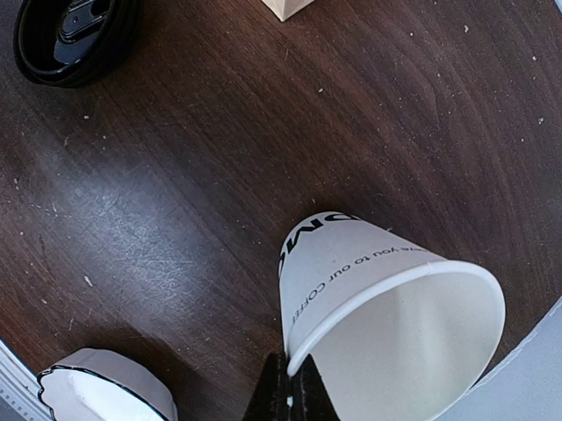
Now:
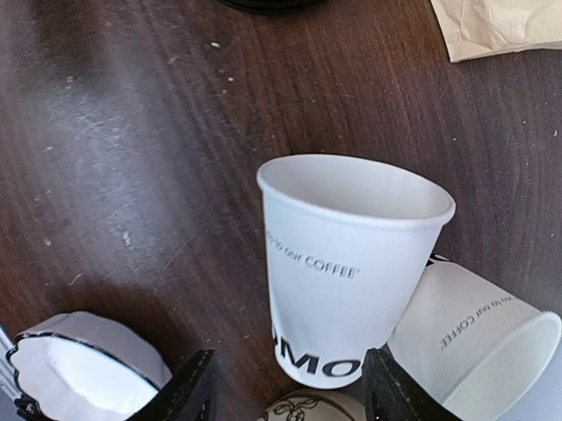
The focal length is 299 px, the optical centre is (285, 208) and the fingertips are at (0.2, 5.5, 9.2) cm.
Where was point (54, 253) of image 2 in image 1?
[51, 308]
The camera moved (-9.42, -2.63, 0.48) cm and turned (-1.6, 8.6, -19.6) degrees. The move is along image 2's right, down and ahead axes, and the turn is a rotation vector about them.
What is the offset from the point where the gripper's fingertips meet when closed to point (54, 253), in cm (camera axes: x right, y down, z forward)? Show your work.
In image 1: (51, 308)
Lens distortion: too large to triangulate
Depth ≈ 16.0 cm
Right of the camera ≈ -15.8 cm
Down from the camera ≈ 3.1 cm
Offset = (right, down, depth) - fingertips = (-15.8, 3.1, 16.0) - (0.2, 5.5, 9.2) = (-16.0, -2.4, 6.8) cm
Between the fingers? no
